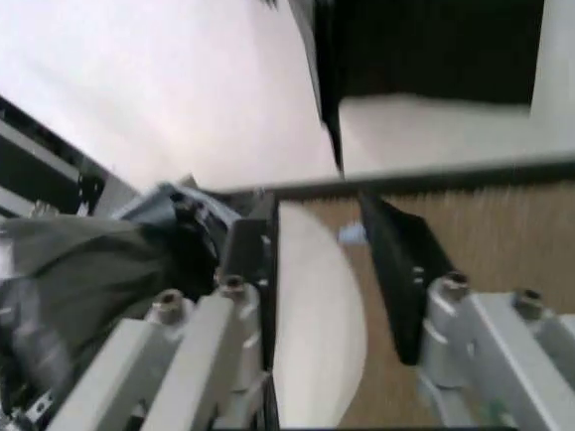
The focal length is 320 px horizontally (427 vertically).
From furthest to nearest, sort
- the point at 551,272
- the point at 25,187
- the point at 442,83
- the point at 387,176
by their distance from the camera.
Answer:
the point at 25,187 > the point at 387,176 > the point at 551,272 > the point at 442,83

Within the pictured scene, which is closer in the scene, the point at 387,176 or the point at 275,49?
the point at 275,49

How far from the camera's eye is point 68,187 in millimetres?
1152

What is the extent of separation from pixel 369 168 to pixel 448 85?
0.223 meters

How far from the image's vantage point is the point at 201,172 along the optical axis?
0.717 metres

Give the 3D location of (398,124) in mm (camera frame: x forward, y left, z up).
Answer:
(458, -158, 97)

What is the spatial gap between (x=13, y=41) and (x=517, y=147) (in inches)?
30.06

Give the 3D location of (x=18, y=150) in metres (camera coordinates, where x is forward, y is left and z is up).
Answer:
(1.027, 0.875, 0.158)

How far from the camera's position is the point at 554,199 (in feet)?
1.526

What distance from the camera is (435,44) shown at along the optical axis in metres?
0.312

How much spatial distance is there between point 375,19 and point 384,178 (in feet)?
0.949

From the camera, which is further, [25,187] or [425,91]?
[25,187]

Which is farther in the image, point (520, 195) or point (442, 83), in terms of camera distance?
point (520, 195)

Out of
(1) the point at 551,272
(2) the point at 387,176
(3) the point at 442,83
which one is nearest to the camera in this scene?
(3) the point at 442,83

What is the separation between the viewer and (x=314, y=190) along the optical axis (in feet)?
2.171

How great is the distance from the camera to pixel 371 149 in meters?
0.517

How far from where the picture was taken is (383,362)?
1.697 ft

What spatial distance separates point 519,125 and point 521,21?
18.2cm

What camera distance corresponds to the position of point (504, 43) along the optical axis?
0.931 ft

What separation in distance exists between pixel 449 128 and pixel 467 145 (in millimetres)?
42

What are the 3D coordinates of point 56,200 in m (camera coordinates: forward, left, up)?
(1.131, 0.825, 0.041)

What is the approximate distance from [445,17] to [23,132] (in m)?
1.258

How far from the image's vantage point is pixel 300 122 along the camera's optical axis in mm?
499
